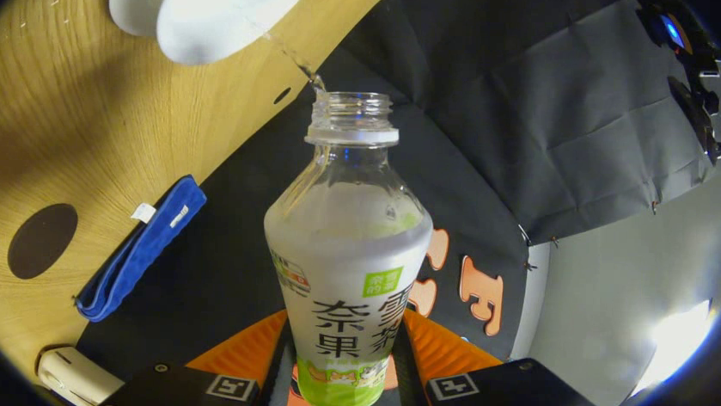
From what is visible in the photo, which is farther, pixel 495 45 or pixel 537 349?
pixel 537 349

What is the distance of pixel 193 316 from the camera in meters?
0.40

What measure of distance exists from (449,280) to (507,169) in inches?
23.56

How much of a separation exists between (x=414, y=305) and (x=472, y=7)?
98.6cm

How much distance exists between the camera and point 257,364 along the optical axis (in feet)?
0.26

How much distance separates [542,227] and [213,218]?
1.46 meters

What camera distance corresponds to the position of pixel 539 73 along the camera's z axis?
0.72 meters

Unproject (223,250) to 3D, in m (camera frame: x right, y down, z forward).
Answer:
(-0.261, 0.108, 0.479)

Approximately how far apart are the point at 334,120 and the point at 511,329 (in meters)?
1.23

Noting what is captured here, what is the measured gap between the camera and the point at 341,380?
0.10 metres

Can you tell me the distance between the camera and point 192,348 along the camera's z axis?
0.36 metres

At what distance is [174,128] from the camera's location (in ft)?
0.85

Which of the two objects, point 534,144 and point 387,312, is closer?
point 387,312

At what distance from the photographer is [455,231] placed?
829mm

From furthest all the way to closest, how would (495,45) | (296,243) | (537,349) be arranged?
(537,349) > (495,45) > (296,243)

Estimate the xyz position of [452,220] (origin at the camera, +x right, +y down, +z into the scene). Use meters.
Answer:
(0.289, 0.065, 0.833)

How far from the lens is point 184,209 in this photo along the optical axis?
0.40 meters
